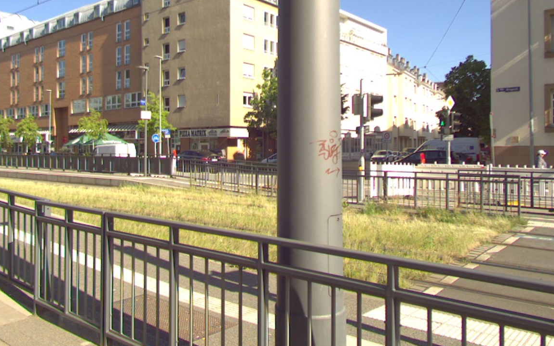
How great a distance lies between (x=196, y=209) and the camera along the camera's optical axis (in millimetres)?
11006

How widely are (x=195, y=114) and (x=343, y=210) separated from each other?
35.6 m

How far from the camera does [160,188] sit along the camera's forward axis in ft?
53.3

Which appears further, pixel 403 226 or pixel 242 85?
pixel 242 85

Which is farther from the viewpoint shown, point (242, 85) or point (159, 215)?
point (242, 85)

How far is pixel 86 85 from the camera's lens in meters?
58.4

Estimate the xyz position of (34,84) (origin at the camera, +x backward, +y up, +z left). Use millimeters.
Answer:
(-66710, 12583, 35518)

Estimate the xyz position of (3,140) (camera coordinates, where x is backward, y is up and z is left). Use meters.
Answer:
(-61.78, 4.21, 37.14)

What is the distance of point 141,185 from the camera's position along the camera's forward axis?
16870 mm

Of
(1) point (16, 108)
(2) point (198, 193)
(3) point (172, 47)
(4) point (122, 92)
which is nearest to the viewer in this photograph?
(2) point (198, 193)

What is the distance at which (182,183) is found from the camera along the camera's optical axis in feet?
57.6

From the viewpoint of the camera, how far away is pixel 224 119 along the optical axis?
144ft

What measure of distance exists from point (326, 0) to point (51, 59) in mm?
70456

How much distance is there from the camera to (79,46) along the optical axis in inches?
2329

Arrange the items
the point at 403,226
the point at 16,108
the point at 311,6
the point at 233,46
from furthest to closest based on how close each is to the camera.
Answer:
the point at 16,108 > the point at 233,46 > the point at 403,226 > the point at 311,6

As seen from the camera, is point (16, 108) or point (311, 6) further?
point (16, 108)

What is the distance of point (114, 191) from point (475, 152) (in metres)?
30.0

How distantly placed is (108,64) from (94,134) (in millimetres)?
12494

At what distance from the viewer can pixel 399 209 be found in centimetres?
1141

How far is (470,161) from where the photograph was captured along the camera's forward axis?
120 ft

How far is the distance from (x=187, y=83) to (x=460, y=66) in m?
31.5

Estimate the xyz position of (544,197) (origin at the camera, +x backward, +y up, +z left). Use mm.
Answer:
(-13515, -596, -6973)

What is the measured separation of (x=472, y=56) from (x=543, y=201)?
166 feet
